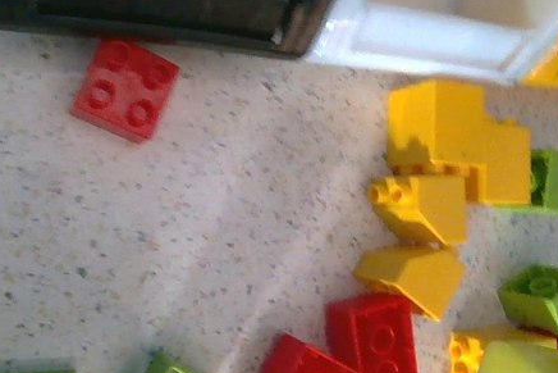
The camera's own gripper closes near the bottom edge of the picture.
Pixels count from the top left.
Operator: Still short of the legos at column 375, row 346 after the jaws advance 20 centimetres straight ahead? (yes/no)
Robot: no
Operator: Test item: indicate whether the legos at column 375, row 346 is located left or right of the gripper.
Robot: Should be right.
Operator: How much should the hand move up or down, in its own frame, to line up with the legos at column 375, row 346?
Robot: Move 9.3 centimetres down.
